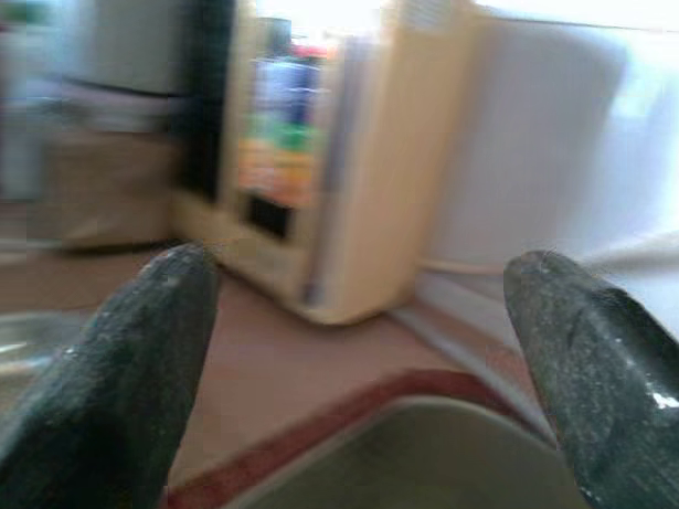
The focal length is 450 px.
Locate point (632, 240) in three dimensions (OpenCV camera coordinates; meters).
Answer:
(0.224, -0.011, 0.336)

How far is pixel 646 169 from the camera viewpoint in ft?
1.076

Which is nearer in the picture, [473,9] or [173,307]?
[173,307]

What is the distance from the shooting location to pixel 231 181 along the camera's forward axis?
1.251 feet

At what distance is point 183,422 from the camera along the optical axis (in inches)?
3.00

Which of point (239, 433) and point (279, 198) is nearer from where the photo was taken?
point (239, 433)

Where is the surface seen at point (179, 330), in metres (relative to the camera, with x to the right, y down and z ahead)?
(-0.027, 0.013, 0.076)

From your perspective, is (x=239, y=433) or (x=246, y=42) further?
(x=246, y=42)

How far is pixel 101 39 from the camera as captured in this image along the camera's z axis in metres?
0.371

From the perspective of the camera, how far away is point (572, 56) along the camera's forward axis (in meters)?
0.356

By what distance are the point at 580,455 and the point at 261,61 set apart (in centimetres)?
33.9

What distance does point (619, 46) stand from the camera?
334 mm

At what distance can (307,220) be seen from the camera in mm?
329

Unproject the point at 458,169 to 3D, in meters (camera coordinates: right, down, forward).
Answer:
(0.114, -0.082, 0.424)

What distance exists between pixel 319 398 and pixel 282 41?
0.255m

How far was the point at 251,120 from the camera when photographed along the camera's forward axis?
0.355 metres

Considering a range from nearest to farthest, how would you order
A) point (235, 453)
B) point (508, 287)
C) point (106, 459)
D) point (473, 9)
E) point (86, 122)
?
point (106, 459) → point (508, 287) → point (235, 453) → point (473, 9) → point (86, 122)

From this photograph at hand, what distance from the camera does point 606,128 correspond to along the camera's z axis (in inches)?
13.51

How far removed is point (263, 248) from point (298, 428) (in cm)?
15.1

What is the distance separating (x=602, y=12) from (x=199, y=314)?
399mm

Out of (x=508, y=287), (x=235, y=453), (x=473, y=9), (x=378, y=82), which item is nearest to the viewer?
(x=508, y=287)

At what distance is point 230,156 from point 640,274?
341mm
